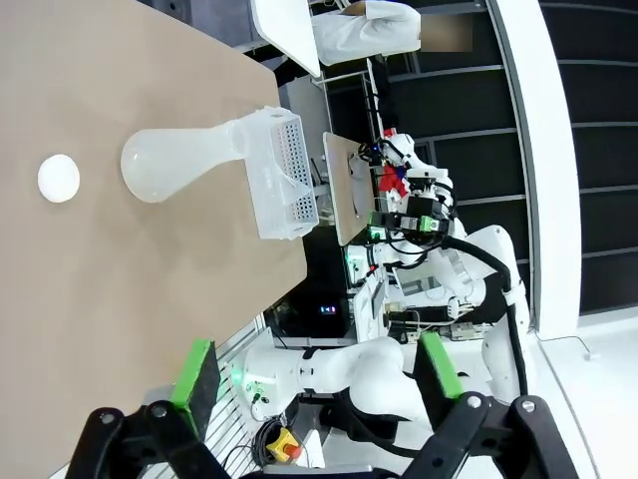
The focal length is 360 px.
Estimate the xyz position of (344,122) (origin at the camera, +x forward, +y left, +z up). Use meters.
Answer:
(4.666, -0.358, 1.680)

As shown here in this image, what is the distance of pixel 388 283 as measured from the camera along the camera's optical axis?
2.801 m

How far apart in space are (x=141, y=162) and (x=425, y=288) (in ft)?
8.833

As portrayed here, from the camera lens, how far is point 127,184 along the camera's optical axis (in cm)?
42.1

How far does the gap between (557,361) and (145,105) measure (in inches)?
182.85

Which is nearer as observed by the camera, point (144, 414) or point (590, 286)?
point (144, 414)

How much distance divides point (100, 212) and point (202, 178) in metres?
0.235

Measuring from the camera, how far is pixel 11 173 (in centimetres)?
26.5

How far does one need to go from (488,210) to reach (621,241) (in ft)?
6.886

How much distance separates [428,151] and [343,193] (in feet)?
9.742

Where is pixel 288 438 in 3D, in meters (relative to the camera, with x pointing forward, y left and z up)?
(0.934, 0.084, -0.548)

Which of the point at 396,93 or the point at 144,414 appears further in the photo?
the point at 396,93

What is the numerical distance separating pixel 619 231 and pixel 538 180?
1.507 meters

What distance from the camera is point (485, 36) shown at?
3885mm

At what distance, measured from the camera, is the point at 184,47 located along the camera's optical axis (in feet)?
1.818

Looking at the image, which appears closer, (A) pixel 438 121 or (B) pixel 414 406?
(B) pixel 414 406

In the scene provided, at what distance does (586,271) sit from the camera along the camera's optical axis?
3980 millimetres

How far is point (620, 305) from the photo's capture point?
12.688ft

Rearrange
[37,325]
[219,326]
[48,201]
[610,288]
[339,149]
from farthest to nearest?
[610,288], [339,149], [219,326], [48,201], [37,325]

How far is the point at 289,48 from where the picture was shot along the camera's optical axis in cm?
108.2

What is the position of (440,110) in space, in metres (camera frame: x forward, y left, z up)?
(4.284, -1.588, 1.775)

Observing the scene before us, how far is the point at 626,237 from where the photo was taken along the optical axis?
367.9 cm

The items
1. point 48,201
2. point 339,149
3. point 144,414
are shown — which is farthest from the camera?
point 339,149
